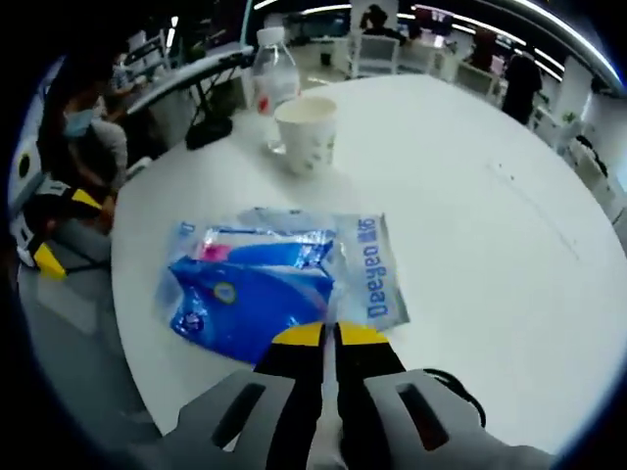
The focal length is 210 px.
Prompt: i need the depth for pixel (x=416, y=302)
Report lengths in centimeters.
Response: 15.1 centimeters

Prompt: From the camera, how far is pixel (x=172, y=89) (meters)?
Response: 0.226 meters

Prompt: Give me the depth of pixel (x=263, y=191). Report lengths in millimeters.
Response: 232 millimeters

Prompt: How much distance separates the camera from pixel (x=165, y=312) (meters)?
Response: 0.141 meters

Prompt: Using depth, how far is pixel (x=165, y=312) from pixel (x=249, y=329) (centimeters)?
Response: 10.0 centimeters

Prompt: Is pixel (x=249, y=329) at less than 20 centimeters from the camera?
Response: Yes

